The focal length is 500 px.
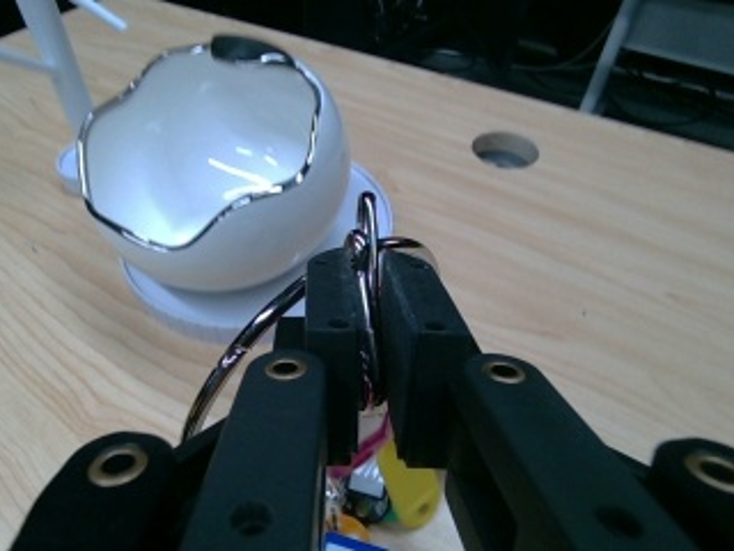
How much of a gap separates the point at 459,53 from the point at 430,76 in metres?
1.633

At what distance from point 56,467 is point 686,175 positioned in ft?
1.414

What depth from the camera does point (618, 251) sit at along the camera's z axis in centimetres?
31.8

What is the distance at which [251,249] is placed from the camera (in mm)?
215

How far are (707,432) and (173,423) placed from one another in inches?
9.71

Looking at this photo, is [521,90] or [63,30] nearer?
[63,30]

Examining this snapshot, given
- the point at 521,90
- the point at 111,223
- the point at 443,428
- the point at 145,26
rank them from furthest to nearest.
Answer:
the point at 521,90 > the point at 145,26 > the point at 111,223 > the point at 443,428

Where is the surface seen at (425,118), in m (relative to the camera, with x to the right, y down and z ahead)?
(0.047, -0.130, 0.417)

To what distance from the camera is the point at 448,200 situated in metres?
0.346

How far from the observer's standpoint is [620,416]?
9.57 inches

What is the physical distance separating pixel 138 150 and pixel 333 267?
0.699 feet

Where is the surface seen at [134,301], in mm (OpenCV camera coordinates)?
(-134, 15, 277)

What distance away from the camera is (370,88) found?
45.0 cm

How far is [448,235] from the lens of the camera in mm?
323

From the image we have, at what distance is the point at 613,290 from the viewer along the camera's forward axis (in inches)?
11.69

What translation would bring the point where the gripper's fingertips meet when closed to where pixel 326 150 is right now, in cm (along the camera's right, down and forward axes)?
(-1.7, -6.2, 10.9)

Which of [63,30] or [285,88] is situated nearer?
[285,88]

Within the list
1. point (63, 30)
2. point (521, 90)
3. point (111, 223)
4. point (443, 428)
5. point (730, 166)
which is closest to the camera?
point (443, 428)

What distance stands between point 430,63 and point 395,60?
20.8 cm

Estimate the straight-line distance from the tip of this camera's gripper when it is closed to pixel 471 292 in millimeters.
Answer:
188

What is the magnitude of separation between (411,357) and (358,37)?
67.18 inches

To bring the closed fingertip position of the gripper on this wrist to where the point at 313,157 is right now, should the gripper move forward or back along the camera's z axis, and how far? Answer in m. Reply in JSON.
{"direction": "forward", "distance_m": 0.102}

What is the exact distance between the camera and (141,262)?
222 millimetres

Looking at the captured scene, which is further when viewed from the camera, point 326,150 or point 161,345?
point 161,345

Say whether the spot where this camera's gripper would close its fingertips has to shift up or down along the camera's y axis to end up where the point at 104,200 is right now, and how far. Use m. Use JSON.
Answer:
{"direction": "up", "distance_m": 0.043}

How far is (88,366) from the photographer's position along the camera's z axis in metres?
0.247

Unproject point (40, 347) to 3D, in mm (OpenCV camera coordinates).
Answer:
(-176, 39, 254)
